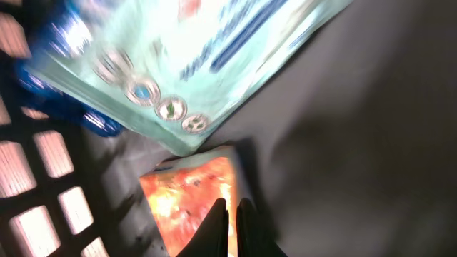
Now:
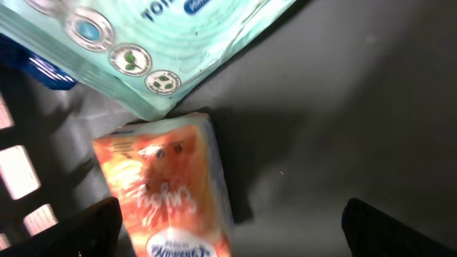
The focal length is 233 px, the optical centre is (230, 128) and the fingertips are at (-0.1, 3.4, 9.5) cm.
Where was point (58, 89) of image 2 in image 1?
[107, 136]
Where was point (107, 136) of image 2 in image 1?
[151, 173]
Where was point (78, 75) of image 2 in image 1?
[129, 124]
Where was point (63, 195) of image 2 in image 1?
[111, 229]
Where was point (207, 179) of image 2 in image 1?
[238, 201]
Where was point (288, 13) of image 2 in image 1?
[292, 59]
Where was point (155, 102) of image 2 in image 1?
[188, 140]
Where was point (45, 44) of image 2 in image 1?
[108, 105]
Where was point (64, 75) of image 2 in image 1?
[112, 124]
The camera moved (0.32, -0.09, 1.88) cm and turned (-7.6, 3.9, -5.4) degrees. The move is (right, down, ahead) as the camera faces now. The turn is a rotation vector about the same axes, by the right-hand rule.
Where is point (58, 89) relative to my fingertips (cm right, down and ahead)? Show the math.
Match in image 1: (107, 136)
Lens distortion: small
Corrected for the turn = (107, 136) rotated by (7.6, -3.9, 5.4) degrees = (86, 92)
Parallax in x = 86 - 58 = 28 px
Pixels from centre = 86 - 230 = -144 px
Depth = (focal length · move right - pixels from centre · move ahead) / parallax = (233 · 0.32 - (-144) · 1.88) / 28 = (74.56 - (-270.72)) / 28 = 345.28 / 28 = 12.3 cm
Right of the camera = (x - centre x) · depth / focal length = (58 - 230) · 12.3 / 233 = -9.1 cm
Down from the camera = (y - centre y) · depth / focal length = (89 - 128) · 12.3 / 233 = -2.1 cm
From the fingertips = (right, down, depth) - fingertips = (-9.1, -2.1, 12.3) - (-0.1, 3.4, 9.5) = (-9.0, -5.5, 2.8) cm
Between the fingers? no
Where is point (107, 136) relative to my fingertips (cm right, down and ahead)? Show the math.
Match in image 1: (151, 173)
Lens distortion: small
Corrected for the turn = (151, 173) rotated by (7.6, -3.9, 5.4) degrees = (132, 134)
Parallax in x = 132 - 107 = 25 px
Pixels from centre = 132 - 230 = -98 px
Depth = (focal length · move right - pixels from centre · move ahead) / parallax = (233 · 0.32 - (-98) · 1.88) / 25 = (74.56 - (-184.24)) / 25 = 258.8 / 25 = 10.4 cm
Right of the camera = (x - centre x) · depth / focal length = (107 - 230) · 10.4 / 233 = -5.5 cm
Down from the camera = (y - centre y) · depth / focal length = (136 - 128) · 10.4 / 233 = 0.4 cm
From the fingertips = (right, down, depth) - fingertips = (-5.5, 0.4, 10.4) - (-0.1, 3.4, 9.5) = (-5.4, -3.0, 0.9) cm
Between the fingers? no
